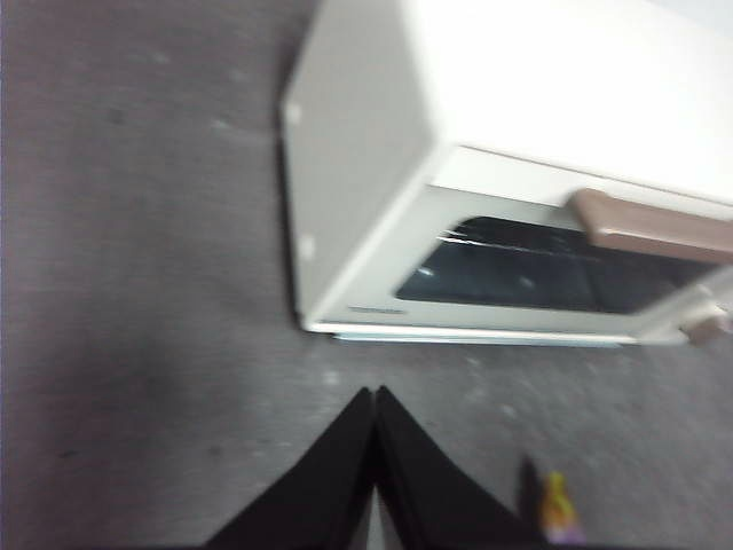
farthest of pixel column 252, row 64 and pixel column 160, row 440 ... pixel column 252, row 64
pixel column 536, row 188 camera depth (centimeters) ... 24
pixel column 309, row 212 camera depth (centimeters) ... 34
